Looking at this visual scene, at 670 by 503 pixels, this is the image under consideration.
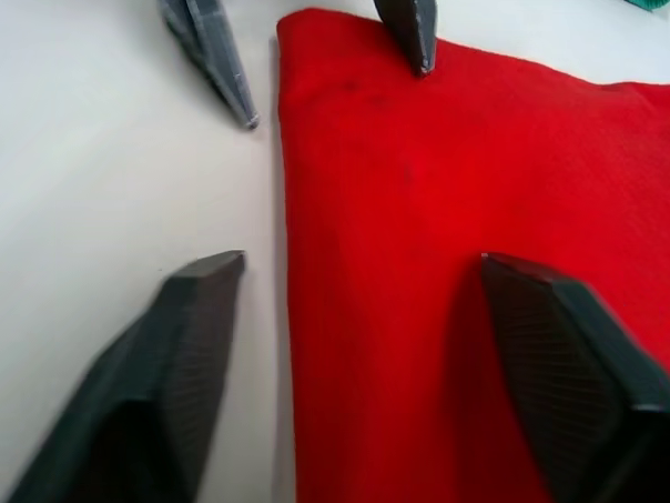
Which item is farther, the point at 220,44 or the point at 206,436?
the point at 220,44

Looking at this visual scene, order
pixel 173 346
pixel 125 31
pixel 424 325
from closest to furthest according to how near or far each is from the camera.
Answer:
pixel 173 346 → pixel 424 325 → pixel 125 31

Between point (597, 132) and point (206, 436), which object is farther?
point (597, 132)

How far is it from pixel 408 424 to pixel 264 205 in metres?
0.06

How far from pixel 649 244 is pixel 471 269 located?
54 mm

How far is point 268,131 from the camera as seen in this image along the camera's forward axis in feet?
0.41

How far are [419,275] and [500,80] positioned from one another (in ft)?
0.29

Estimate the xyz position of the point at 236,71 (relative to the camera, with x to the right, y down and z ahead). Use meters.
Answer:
(-0.027, -0.049, 0.118)

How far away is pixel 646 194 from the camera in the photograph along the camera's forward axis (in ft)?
0.41

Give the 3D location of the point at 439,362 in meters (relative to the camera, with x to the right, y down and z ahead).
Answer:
(0.022, 0.023, 0.090)

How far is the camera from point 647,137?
14.6 centimetres

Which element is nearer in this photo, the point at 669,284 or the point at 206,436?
the point at 206,436

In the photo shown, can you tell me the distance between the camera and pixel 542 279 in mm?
74

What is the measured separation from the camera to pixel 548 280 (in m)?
0.07

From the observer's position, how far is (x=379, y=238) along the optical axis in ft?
0.33

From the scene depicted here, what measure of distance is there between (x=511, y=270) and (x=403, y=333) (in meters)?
0.03

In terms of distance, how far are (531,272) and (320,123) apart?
0.07m

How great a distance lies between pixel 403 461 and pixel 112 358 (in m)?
0.05

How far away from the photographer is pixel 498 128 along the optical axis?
5.21 inches

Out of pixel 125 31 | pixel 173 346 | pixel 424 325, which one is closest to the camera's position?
pixel 173 346

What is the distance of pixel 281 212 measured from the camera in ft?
0.36

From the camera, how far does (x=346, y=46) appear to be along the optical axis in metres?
0.14

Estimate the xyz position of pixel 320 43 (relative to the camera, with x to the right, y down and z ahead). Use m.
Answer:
(-0.005, -0.066, 0.138)
